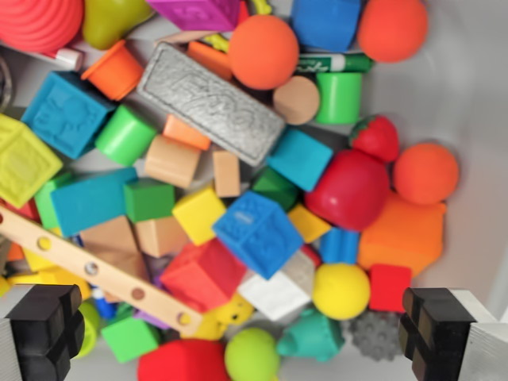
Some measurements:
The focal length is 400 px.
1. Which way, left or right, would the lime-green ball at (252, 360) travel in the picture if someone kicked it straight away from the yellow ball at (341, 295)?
left
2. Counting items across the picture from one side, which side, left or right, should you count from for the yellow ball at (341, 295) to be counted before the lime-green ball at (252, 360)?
right
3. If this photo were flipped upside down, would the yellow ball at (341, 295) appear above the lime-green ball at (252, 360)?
no
